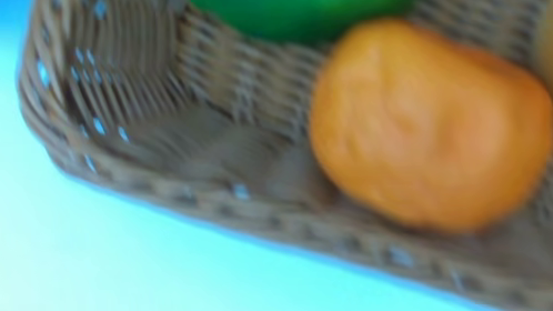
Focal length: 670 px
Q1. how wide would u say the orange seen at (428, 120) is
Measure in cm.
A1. 7.4

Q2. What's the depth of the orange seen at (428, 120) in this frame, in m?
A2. 0.195

